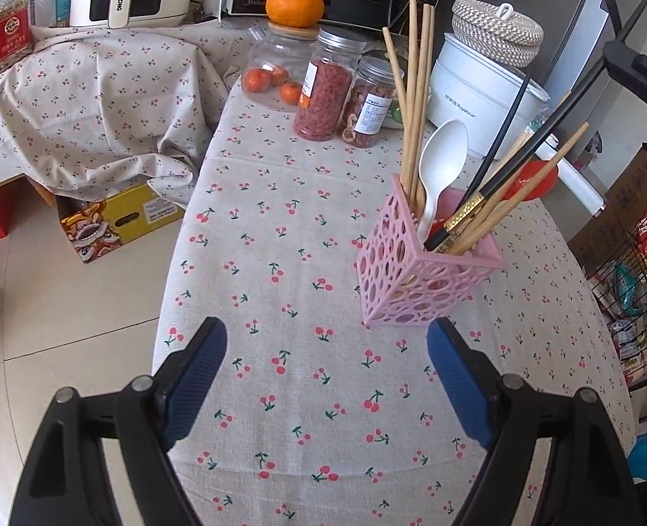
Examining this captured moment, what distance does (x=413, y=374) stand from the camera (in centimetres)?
22.4

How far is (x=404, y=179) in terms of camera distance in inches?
7.56

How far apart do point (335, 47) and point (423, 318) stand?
0.969ft

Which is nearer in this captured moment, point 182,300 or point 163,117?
point 182,300

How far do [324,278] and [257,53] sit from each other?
0.339m

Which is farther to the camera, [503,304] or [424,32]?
[503,304]

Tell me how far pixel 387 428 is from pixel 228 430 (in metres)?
0.112

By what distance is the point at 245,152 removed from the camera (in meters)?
0.324

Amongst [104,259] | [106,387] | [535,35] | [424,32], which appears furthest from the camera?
[104,259]

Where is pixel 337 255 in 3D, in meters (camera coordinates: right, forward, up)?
(0.012, 0.276, 0.007)

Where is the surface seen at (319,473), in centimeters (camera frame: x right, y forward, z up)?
(-0.3, 16.5, -14.2)

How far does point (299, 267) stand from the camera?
10.17 inches

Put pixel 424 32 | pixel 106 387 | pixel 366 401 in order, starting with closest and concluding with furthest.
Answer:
pixel 424 32
pixel 366 401
pixel 106 387

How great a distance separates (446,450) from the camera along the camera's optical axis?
7.41 inches

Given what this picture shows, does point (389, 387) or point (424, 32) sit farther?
point (389, 387)

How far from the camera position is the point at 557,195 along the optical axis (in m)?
1.254

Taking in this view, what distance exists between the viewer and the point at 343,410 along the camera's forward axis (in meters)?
0.196

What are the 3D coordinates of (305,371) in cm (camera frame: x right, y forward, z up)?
(-1.3, 20.8, -7.9)

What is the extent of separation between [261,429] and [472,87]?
0.530m

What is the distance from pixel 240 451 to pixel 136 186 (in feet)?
1.681

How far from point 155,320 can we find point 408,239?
50.5 cm

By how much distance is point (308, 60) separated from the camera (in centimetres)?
35.3

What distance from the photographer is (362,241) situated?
29.4 centimetres
